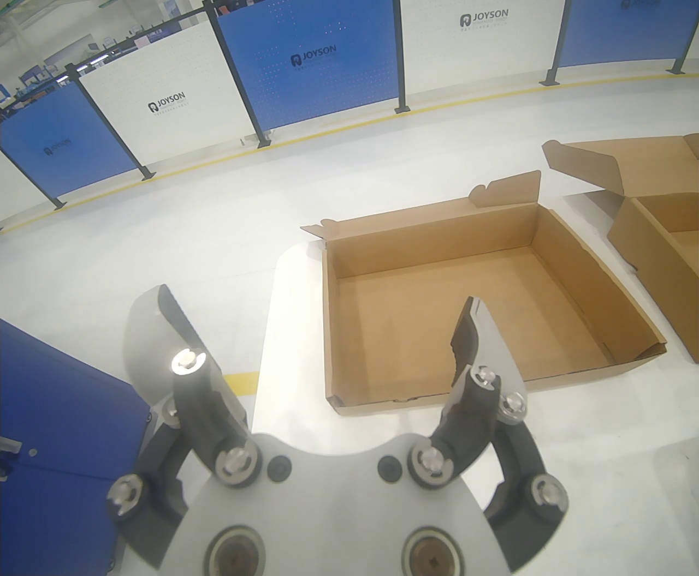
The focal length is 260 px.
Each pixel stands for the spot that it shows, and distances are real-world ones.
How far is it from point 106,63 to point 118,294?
2.22 meters

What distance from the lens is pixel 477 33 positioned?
2.17m

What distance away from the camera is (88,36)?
6.766ft

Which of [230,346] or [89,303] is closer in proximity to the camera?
[230,346]

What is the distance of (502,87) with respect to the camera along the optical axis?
2.57m

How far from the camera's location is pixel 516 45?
2237 mm

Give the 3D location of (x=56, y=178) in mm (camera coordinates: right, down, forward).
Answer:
(-3422, -1323, 2895)

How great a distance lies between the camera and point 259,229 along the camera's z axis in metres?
1.87

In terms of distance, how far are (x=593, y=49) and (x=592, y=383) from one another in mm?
3887

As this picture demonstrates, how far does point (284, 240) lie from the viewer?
68.19 inches

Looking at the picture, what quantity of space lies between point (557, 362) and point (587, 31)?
3.74m

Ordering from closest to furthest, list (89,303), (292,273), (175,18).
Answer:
(292,273) → (89,303) → (175,18)

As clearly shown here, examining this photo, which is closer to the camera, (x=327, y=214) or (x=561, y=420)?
(x=561, y=420)

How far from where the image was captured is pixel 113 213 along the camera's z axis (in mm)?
2632

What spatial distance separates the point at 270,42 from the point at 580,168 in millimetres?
2794

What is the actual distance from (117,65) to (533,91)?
13.047 ft

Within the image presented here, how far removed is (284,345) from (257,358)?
3.125 ft

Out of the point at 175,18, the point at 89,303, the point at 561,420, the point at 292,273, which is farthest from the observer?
the point at 175,18

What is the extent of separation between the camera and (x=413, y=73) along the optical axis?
244.8 cm

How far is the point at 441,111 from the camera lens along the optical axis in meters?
2.49

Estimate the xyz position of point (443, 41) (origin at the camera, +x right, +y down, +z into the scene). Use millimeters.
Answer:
(963, -2242, 2233)

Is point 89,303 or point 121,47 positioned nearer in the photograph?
point 89,303

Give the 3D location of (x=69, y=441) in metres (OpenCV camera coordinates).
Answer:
(-0.875, 0.502, 0.770)
